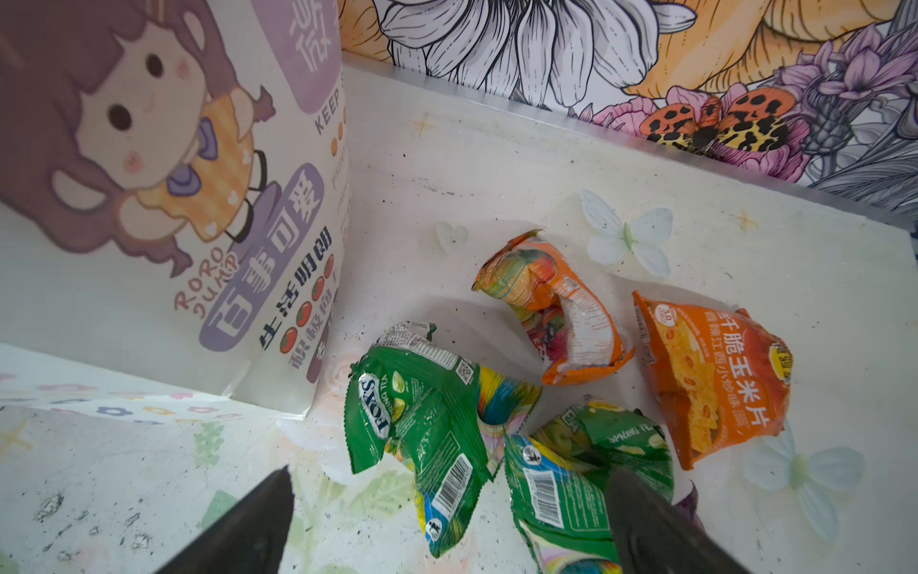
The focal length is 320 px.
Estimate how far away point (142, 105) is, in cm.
8.6
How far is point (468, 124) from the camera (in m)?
0.370
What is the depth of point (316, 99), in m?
0.151
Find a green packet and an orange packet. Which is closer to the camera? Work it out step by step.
Green packet: at (431, 409), depth ≈ 19.6 cm
Orange packet: at (718, 363), depth ≈ 26.8 cm
Comparison: 19.6 < 26.8
Answer: green packet
